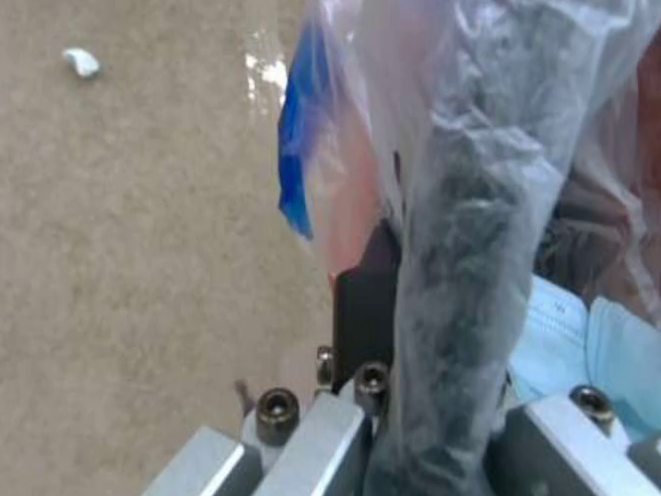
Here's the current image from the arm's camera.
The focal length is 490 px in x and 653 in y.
Could you tell me how far apart the spot at pixel <73, 319> and the spot at pixel <263, 286> really are? Answer in centimeters.

It comes to 18 centimetres.

Quick one: depth of the spot at pixel <142, 64>? Answer in centimeters.

Roughly 56 centimetres.

nearer the camera? the spot at pixel <193, 25> or the spot at pixel <102, 370>

That's the spot at pixel <102, 370>.

